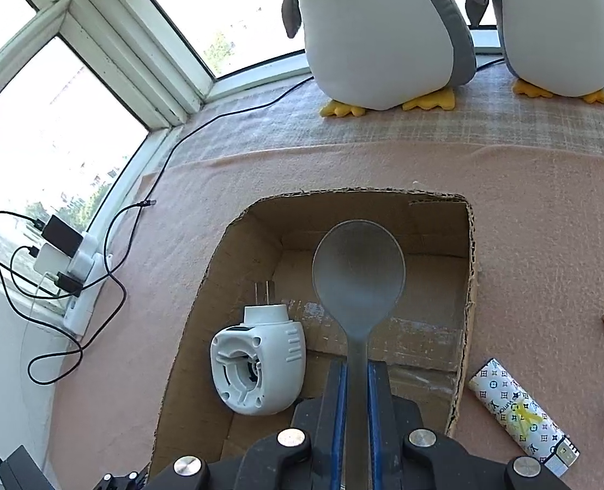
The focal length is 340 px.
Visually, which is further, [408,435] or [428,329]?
[428,329]

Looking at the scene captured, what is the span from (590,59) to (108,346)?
23.77 inches

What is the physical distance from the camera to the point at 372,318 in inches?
4.90

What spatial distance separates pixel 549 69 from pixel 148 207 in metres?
0.53

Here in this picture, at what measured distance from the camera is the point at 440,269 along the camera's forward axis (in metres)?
0.21

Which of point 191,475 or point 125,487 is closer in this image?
point 191,475

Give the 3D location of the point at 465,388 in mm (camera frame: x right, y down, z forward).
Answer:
(93, 82, 164)

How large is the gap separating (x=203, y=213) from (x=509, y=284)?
0.33 metres

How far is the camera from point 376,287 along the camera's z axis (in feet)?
0.43

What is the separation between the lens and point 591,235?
0.549 ft

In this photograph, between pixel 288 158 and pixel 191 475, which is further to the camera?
pixel 288 158

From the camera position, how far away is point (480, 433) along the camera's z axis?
14.7 cm

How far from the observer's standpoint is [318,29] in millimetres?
286

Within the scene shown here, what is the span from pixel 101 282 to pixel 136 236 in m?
0.09

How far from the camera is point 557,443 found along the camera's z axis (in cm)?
11.5

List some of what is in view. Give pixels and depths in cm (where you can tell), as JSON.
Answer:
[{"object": "patterned case", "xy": [518, 410], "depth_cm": 13.6}, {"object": "grey metal spoon", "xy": [358, 278], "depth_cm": 13.4}, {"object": "open cardboard box", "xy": [470, 288]}]

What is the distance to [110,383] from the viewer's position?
1.076 ft

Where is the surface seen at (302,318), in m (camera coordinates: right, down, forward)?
(0.000, 0.052, 0.237)
